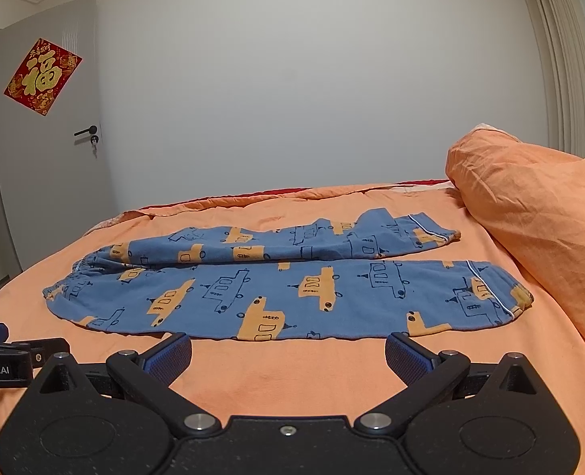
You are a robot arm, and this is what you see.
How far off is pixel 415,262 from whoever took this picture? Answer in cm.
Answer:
37.2 centimeters
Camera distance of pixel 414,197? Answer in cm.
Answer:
70.2 centimeters
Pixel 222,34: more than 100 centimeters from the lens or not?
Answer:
yes
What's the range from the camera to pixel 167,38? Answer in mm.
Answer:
1426 millimeters
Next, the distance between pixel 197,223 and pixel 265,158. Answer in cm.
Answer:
109.5 centimeters
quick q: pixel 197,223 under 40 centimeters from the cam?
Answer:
no
